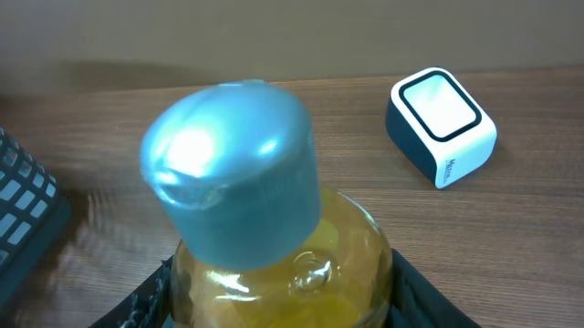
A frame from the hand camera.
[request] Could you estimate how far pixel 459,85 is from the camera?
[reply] Maybe 35.7 cm.
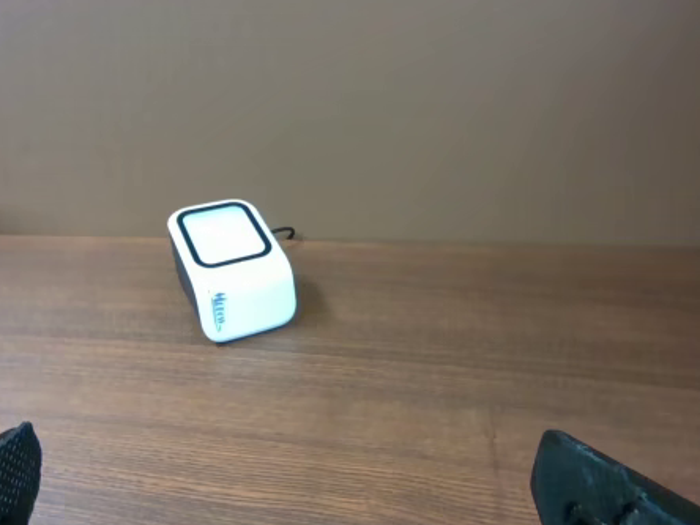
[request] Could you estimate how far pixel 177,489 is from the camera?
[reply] Maybe 30.0 cm.
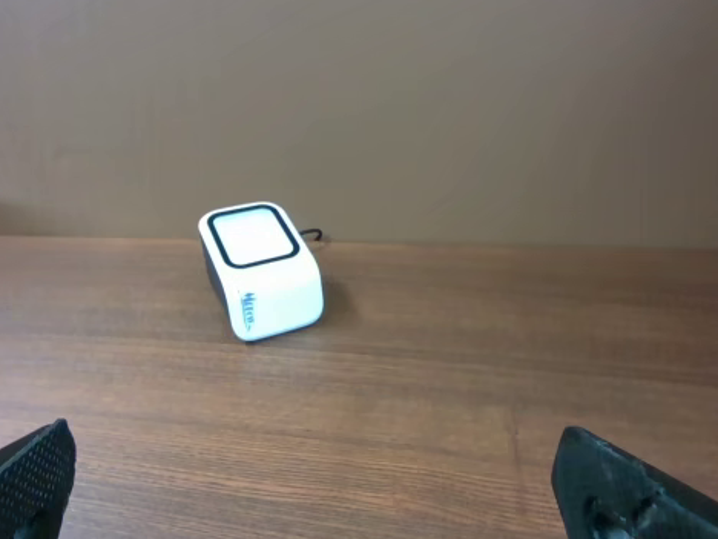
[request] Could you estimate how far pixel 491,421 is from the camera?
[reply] Maybe 36.0 cm.
